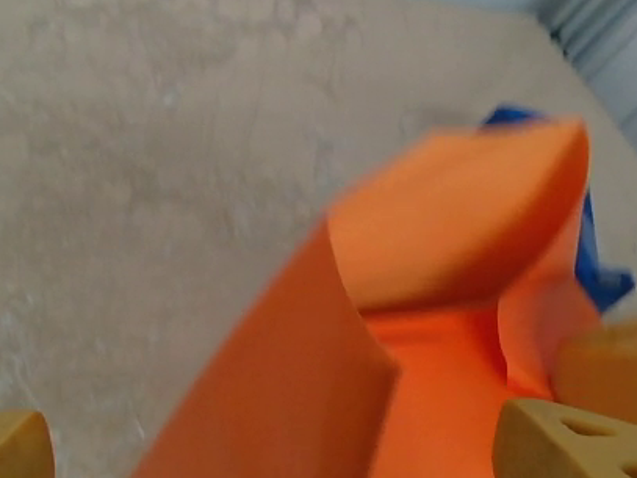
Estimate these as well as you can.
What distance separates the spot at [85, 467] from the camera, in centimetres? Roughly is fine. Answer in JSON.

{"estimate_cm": 26}

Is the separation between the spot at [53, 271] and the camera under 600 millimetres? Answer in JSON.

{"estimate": true}

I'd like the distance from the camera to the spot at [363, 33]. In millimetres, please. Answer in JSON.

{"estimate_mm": 543}

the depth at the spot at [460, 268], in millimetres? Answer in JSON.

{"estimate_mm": 184}

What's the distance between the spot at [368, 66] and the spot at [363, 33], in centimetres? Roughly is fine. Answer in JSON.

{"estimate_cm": 5}

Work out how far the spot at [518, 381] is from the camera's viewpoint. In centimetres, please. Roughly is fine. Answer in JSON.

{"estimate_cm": 18}

